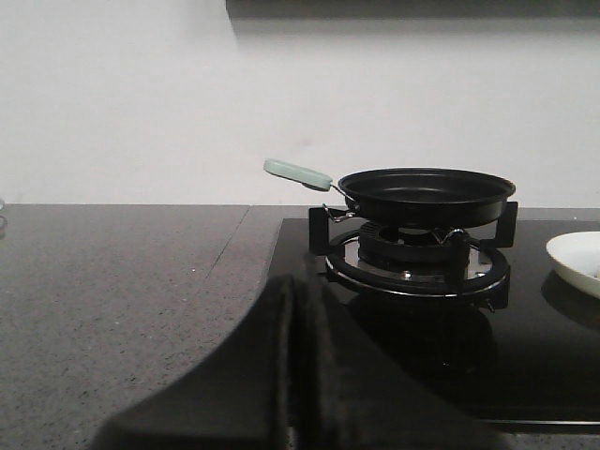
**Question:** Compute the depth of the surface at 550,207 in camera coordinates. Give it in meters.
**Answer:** From where the picture was taken, the surface at 550,207 is about 0.737 meters away.

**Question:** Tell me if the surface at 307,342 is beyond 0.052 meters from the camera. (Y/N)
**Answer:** Y

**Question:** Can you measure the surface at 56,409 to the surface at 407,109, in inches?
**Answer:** The direct distance between the surface at 56,409 and the surface at 407,109 works out to 23.4 inches.

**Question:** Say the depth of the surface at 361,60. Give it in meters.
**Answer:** Relative to the camera, the surface at 361,60 sits at a depth of 0.687 meters.

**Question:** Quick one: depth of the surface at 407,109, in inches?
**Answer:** Seen from the camera, the surface at 407,109 lies at a depth of 27.7 inches.

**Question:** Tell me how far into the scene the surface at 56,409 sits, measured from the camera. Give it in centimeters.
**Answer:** The surface at 56,409 is at a depth of 26.8 centimeters.

